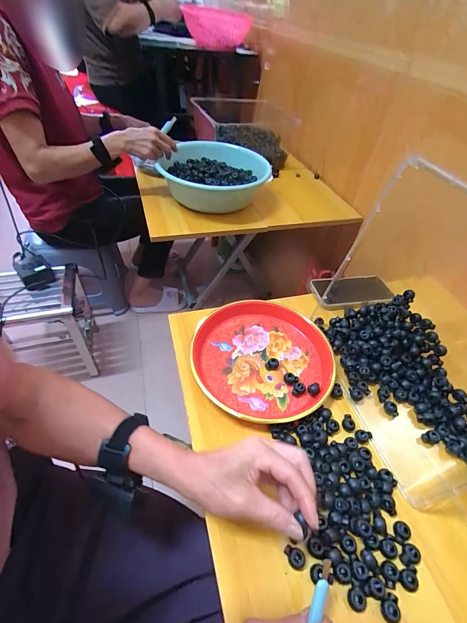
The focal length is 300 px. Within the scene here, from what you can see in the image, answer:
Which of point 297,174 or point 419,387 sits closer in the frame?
point 419,387

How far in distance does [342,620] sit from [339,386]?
0.821 ft

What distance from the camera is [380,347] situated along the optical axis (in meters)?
0.477

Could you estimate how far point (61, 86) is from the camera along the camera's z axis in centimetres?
63.5

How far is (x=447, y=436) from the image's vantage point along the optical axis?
40.5 cm

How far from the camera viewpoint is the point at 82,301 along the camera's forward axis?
96.5cm

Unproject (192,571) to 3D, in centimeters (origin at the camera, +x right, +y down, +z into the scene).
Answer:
(-5.2, 32.5, 37.6)

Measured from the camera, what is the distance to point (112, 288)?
103.3 cm

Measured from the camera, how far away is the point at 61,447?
1.087ft

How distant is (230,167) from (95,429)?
0.717 meters

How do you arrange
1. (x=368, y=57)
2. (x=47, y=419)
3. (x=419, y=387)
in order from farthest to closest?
1. (x=368, y=57)
2. (x=419, y=387)
3. (x=47, y=419)

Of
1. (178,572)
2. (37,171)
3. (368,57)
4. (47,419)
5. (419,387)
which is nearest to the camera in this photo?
(47,419)

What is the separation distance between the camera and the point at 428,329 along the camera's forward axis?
46.2 cm

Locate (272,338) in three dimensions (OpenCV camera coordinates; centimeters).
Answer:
(6.6, 4.5, 51.2)

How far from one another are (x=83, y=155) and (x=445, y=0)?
0.718 meters

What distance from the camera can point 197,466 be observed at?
1.016 feet

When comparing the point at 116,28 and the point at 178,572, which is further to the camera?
the point at 116,28

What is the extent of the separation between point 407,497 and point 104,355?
88.5 cm

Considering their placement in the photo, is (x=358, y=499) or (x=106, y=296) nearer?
(x=358, y=499)

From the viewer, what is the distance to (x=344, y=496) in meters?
0.349

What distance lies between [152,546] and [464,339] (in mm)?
628

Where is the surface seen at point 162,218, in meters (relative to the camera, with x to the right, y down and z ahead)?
(-0.166, -0.218, 0.703)

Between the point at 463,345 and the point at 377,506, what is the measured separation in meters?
0.391
